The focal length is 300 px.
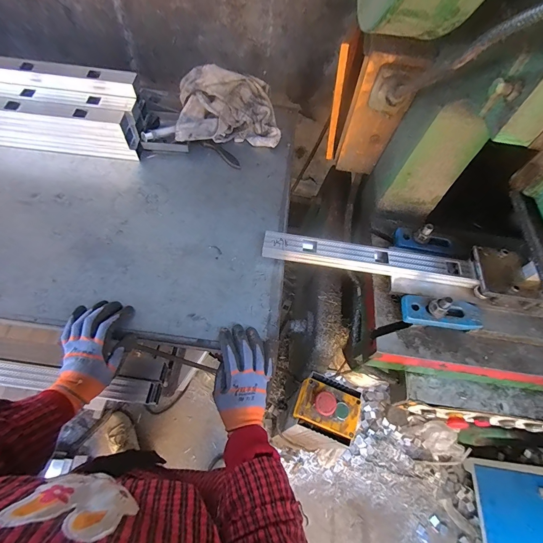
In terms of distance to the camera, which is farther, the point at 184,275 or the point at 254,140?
the point at 254,140

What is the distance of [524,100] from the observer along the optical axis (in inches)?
13.60

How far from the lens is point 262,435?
0.448 meters

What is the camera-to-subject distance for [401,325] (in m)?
0.567

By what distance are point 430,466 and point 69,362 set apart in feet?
4.321

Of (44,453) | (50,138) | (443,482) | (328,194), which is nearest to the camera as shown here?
(44,453)

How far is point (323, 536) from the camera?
107.3cm

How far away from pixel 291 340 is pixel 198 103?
3.205 feet

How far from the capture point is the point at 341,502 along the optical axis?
112.8 centimetres

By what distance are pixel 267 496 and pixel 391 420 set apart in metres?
1.000

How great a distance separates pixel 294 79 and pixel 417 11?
108.1 centimetres

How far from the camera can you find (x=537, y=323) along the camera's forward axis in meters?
0.567

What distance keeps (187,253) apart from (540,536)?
124.8cm

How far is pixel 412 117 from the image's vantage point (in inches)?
23.76

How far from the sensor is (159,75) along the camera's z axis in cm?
141.6

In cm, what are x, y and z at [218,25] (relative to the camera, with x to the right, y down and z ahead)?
(-20.7, -96.5, 119.3)

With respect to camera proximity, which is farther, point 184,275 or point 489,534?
point 489,534

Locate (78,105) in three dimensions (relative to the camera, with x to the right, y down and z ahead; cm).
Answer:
(-38.9, -33.5, 61.2)

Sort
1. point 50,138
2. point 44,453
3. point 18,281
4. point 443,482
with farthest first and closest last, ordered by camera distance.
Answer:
point 443,482, point 50,138, point 18,281, point 44,453

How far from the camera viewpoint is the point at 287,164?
704 mm

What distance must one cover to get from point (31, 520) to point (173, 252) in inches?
17.06

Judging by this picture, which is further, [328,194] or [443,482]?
[443,482]

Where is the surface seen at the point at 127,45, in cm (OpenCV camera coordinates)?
(-60.2, -94.1, 126.8)
